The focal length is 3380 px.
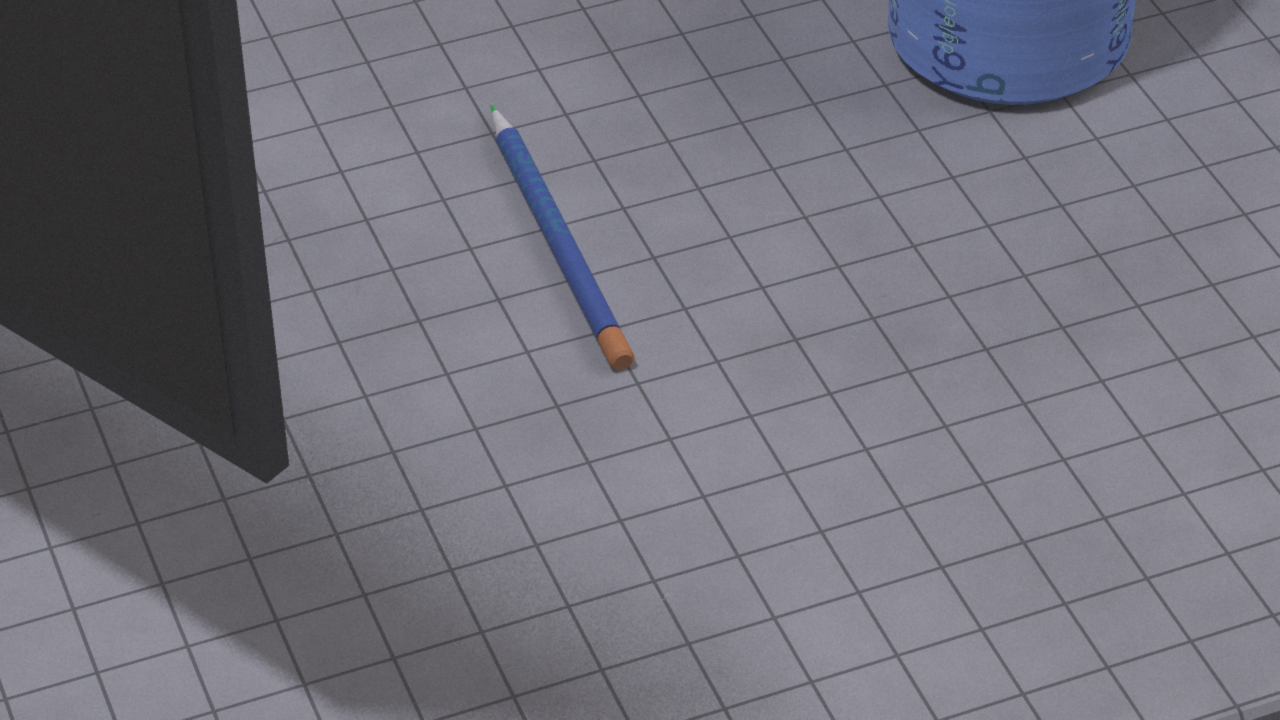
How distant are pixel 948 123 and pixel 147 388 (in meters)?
0.313

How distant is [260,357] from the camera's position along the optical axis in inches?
30.99

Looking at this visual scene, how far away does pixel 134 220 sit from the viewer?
0.783m

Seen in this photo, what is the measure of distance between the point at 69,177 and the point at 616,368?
21.1cm

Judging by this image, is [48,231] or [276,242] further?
[276,242]

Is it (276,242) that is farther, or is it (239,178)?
(276,242)

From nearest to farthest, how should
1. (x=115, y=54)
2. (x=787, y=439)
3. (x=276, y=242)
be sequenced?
(x=115, y=54) → (x=787, y=439) → (x=276, y=242)

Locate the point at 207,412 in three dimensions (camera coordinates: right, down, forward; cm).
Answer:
(-10.4, 1.3, 81.1)

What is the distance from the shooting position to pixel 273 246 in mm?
998

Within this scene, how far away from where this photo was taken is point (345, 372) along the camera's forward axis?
0.957 m

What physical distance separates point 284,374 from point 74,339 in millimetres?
130

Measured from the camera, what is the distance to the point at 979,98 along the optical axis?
1.038m

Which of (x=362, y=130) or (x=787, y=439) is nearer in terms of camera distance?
(x=787, y=439)

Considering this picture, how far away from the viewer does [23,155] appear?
31.48 inches

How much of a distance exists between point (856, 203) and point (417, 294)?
0.443 ft

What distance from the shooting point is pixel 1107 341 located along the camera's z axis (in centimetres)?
96.3

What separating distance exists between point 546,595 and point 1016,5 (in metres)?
0.247

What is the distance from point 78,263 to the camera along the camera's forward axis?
2.661 feet

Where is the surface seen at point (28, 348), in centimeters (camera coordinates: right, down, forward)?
(-17.5, -0.3, 96.6)

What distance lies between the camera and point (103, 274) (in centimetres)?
80.6

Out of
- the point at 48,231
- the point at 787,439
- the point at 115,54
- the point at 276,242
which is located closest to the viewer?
the point at 115,54

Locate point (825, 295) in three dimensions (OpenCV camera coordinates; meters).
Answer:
(0.054, -0.019, 0.979)
